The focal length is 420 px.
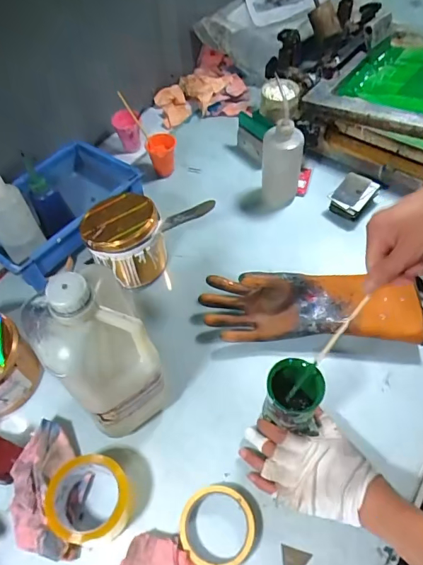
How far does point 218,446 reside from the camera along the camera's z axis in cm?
62.5

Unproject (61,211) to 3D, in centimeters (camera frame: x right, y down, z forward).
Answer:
(-28.6, -13.5, 80.2)

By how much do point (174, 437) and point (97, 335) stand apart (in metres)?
0.257

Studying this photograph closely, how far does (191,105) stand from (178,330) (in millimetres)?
682

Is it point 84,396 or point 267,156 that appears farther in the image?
point 267,156

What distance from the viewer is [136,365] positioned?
50.8 centimetres

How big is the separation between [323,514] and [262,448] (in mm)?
107

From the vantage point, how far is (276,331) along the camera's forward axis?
26.99 inches

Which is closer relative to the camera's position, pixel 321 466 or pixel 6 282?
pixel 321 466

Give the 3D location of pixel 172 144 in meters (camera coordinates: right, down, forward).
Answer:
(-0.084, -0.303, 0.923)

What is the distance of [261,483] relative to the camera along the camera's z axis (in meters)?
0.570

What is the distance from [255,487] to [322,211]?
1.865 ft

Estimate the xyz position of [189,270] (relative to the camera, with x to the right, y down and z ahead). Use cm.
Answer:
(-4.4, -2.5, 85.3)

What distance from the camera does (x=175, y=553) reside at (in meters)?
0.511

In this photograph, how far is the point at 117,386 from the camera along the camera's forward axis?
499mm

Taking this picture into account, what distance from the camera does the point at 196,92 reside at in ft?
3.732

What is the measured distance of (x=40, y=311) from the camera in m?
0.440

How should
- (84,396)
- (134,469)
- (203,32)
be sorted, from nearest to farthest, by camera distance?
(84,396)
(134,469)
(203,32)

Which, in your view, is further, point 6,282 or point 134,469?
point 6,282

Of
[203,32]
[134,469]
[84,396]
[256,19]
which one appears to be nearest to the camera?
[84,396]

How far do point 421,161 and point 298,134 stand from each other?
0.881ft

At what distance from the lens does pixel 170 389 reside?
0.656 meters

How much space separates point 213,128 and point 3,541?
911 mm
